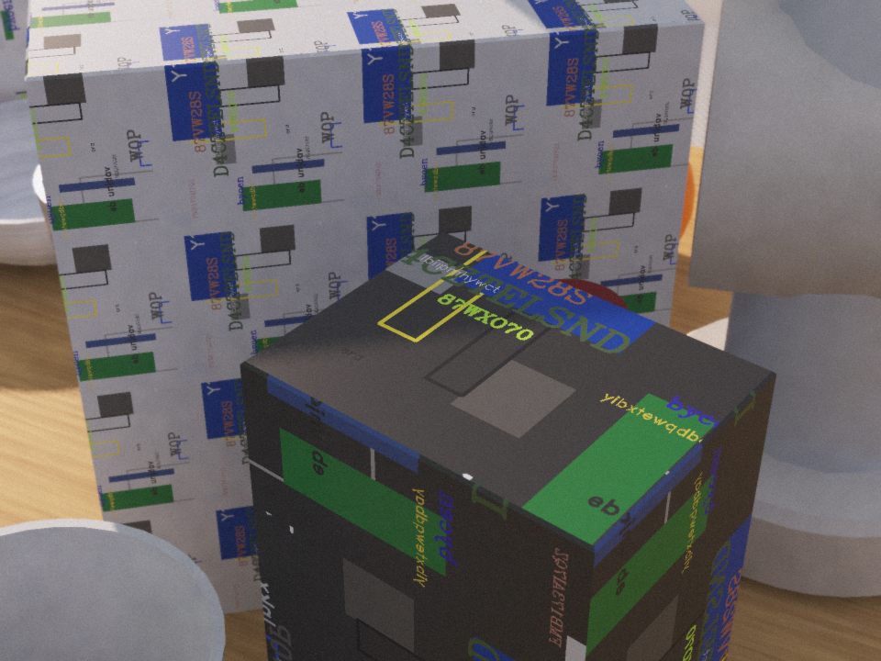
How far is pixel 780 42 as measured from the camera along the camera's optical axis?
416mm

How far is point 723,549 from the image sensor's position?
12.84 inches

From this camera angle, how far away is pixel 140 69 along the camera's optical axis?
1.180ft

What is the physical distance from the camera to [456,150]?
0.392m

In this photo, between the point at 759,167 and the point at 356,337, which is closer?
the point at 356,337

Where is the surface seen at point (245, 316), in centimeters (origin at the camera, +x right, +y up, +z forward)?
(-5.5, 0.4, 40.8)

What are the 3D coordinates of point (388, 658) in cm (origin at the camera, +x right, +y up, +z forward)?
(-1.2, -7.5, 32.8)

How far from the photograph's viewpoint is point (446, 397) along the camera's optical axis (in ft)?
0.988

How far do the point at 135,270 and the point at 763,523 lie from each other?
0.716 ft

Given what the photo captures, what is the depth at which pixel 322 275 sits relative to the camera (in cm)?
40.6

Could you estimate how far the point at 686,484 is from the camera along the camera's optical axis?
0.291m

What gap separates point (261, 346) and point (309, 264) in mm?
30

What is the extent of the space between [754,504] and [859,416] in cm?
4.4

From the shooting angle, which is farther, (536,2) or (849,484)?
(849,484)

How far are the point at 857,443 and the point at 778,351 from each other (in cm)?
4.2

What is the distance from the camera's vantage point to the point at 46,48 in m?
0.369

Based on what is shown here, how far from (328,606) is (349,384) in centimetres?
6.1

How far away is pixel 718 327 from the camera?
1.801 ft

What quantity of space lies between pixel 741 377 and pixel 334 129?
0.438ft

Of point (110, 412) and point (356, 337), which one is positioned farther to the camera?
point (110, 412)

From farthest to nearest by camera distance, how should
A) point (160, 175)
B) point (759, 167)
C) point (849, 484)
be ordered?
point (849, 484) > point (759, 167) > point (160, 175)

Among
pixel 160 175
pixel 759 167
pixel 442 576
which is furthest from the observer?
pixel 759 167

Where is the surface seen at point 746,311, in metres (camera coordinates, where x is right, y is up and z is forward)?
(0.101, 0.006, 0.474)
